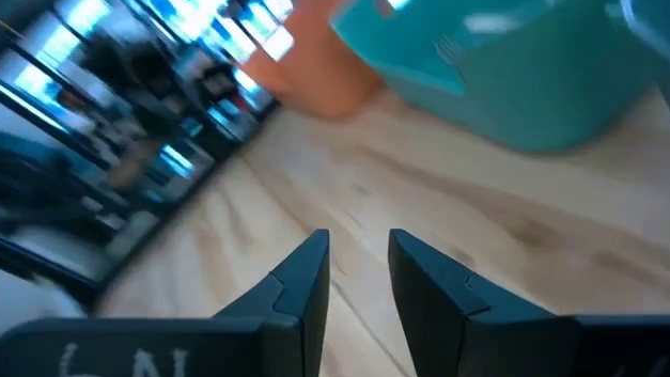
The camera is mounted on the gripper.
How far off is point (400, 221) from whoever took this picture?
29.7 cm.

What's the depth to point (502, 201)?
24.8 cm.

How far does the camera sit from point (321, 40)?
39.3 cm.

